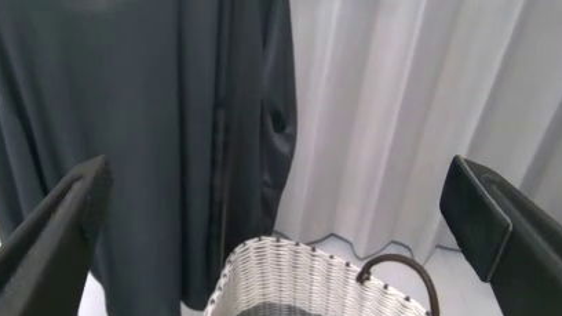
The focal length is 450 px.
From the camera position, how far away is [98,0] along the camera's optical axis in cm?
43.9

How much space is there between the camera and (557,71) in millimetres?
1244

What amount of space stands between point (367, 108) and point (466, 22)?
1.073 feet

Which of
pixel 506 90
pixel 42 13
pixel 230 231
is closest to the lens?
pixel 42 13

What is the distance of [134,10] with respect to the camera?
47.2 centimetres

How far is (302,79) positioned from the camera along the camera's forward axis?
123.6 centimetres

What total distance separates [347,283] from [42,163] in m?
0.544

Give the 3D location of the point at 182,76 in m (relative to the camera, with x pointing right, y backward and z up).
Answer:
(-0.127, -0.565, 0.104)

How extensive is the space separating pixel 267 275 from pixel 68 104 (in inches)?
20.43

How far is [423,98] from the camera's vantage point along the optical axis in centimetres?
128.0

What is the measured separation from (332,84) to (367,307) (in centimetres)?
63.5

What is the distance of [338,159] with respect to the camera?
4.557 ft

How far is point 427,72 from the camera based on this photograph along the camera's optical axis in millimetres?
1240

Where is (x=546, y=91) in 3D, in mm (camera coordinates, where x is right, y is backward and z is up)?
(721, -1274, 179)

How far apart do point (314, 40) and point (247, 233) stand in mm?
586

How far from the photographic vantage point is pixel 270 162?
31.59 inches

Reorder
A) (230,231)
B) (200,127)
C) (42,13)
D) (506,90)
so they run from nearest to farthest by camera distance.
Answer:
(42,13), (200,127), (230,231), (506,90)

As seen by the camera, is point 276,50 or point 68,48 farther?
point 276,50

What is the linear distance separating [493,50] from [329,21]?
448 mm

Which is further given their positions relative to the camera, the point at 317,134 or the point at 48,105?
the point at 317,134

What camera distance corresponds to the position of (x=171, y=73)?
21.12 inches

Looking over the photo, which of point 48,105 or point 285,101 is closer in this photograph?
point 48,105

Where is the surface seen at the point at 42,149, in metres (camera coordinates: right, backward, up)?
(-0.252, -0.449, 0.009)
